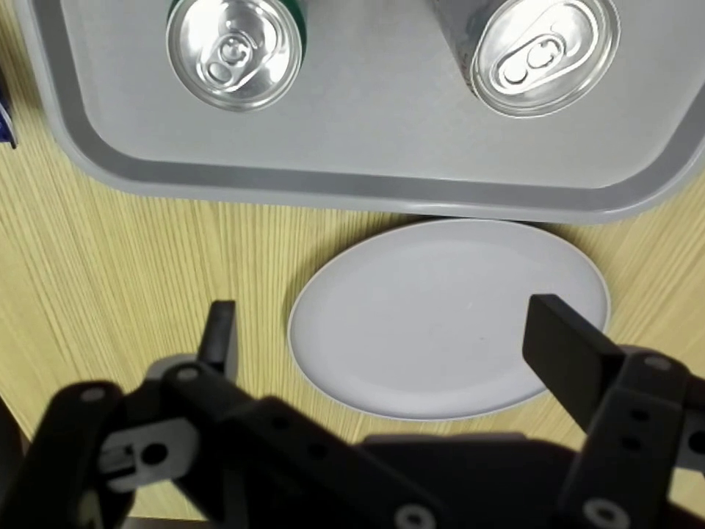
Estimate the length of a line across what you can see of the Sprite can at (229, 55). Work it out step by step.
Physical size ≈ 5.4 cm
Edges: (169, 55), (303, 55)
Apparent size = 303 − 169 = 134 px
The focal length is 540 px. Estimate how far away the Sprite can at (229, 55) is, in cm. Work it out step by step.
Depth = focal length × physical size ÷ apparent size = 540 × 5.4 ÷ 134 = 21.8 cm
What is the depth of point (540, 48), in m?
0.202
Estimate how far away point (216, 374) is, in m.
0.113
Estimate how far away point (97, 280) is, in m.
0.462
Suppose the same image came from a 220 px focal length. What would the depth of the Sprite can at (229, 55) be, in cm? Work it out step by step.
Depth = focal length × physical size ÷ apparent size = 220 × 5.4 ÷ 134 = 8.9 cm
